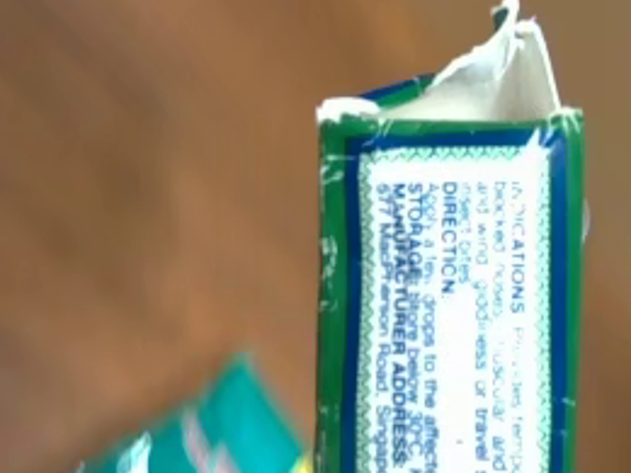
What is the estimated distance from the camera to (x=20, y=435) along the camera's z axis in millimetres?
432

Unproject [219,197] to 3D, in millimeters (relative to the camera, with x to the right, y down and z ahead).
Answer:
(-58, -25, 523)

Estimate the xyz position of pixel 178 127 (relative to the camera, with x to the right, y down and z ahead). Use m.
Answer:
(-0.083, -0.068, 0.516)

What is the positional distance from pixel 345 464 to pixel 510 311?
21 mm

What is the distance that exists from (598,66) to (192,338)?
359mm

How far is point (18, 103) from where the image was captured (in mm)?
463

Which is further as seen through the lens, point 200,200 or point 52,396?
point 200,200

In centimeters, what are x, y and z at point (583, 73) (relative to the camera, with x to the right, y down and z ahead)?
(21.1, -12.8, 59.5)

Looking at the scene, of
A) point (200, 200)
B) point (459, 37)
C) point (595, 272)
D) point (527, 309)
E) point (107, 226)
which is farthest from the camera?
point (595, 272)

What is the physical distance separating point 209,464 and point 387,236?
43.1 centimetres

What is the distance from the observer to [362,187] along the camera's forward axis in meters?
0.074

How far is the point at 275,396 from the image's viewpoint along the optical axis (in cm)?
51.6

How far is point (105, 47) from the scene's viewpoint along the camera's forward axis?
49.8 cm

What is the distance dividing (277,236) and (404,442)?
0.470 m

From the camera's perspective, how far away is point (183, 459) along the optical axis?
18.43 inches

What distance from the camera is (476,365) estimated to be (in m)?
0.071

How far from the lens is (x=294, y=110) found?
22.37 inches

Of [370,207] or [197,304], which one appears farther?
[197,304]

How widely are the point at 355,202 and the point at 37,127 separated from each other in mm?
425

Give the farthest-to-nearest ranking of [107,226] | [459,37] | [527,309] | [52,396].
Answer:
[459,37] > [107,226] > [52,396] > [527,309]

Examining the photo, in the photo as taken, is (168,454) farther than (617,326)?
No

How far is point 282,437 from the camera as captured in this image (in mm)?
496
